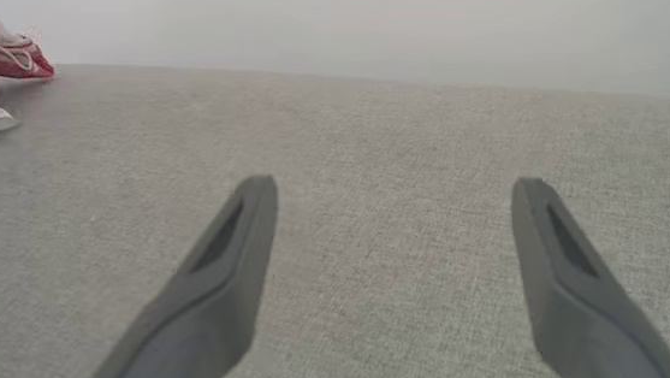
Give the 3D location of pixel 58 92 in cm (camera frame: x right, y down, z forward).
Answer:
(-21.0, -7.5, 46.7)

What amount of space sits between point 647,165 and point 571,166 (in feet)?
0.108

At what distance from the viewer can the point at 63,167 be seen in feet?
1.127

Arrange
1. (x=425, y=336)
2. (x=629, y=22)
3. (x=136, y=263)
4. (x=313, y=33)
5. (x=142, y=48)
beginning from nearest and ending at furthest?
(x=425, y=336) < (x=136, y=263) < (x=629, y=22) < (x=313, y=33) < (x=142, y=48)

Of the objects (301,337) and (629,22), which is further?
(629,22)

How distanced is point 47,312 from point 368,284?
12.7 centimetres

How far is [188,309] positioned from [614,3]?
0.469 m

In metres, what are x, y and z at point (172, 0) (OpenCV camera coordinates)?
(-0.177, -0.208, 0.651)

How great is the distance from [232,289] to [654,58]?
47.9 cm

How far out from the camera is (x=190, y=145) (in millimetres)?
342

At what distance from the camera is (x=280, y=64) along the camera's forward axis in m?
0.635

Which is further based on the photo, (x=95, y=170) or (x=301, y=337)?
(x=95, y=170)

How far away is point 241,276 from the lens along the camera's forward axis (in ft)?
0.295

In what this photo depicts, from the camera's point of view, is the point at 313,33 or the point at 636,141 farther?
the point at 313,33

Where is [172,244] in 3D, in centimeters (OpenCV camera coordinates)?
(-6.9, 2.3, 26.5)

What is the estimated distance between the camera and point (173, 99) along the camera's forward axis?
1.348 feet

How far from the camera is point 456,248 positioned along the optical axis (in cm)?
22.8

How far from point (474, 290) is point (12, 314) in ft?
0.595

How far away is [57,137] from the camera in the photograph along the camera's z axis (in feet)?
1.253

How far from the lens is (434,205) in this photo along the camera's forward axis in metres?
0.252

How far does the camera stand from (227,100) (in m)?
0.391

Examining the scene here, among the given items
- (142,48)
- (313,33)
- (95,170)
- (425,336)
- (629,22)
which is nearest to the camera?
(425,336)

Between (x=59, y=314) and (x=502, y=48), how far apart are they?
41.0 cm
